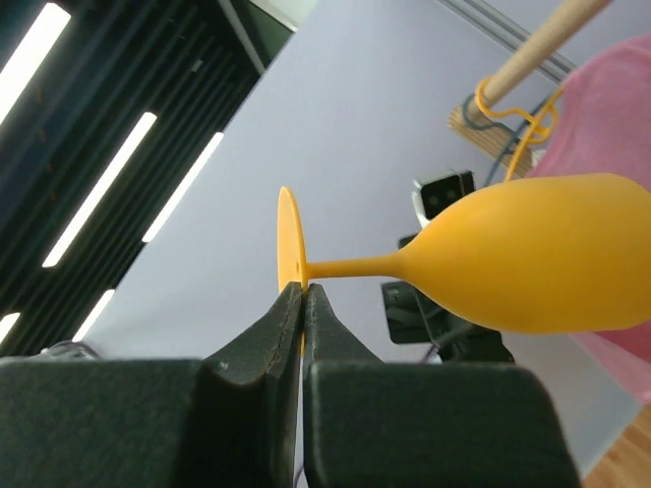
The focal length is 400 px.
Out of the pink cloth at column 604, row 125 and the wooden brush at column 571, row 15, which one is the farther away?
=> pink cloth
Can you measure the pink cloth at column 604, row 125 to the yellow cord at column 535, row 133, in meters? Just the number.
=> 0.089
